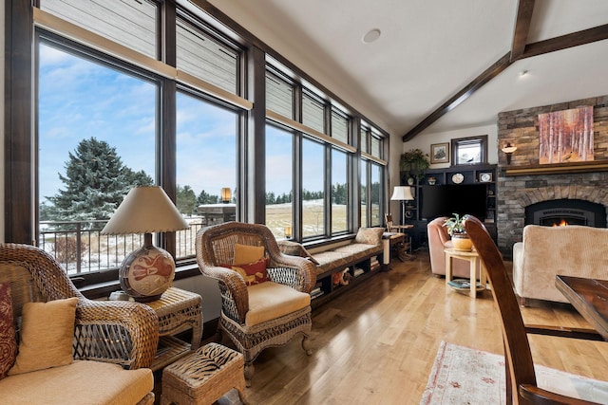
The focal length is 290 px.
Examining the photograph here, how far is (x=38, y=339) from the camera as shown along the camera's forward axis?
1.17m

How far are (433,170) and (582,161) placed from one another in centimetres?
265

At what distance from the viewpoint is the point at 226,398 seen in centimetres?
169

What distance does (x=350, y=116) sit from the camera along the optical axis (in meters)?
5.16

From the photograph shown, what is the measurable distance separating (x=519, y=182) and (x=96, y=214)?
716 cm

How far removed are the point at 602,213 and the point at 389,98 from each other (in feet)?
15.0

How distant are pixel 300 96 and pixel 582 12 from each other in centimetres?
399

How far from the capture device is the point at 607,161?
509cm

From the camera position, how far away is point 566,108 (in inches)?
219

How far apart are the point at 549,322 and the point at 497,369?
1.36 metres

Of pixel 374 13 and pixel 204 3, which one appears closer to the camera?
pixel 204 3

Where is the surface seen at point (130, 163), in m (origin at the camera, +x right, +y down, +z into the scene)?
(-1.29, -0.29, 2.13)

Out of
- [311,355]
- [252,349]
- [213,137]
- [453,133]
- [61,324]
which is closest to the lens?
[61,324]

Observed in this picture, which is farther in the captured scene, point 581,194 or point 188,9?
point 581,194

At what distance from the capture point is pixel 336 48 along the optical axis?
360cm

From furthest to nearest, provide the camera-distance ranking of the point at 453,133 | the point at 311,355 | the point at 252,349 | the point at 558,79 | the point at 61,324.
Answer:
1. the point at 453,133
2. the point at 558,79
3. the point at 311,355
4. the point at 252,349
5. the point at 61,324

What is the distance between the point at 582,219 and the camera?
557 centimetres

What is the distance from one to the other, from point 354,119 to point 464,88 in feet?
7.72

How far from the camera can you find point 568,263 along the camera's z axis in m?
2.88

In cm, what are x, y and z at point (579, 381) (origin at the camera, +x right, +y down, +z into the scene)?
(164, 106, 169)

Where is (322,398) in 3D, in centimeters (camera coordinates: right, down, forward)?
(11, 116, 168)

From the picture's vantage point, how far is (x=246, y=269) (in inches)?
92.1

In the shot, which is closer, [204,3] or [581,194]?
[204,3]
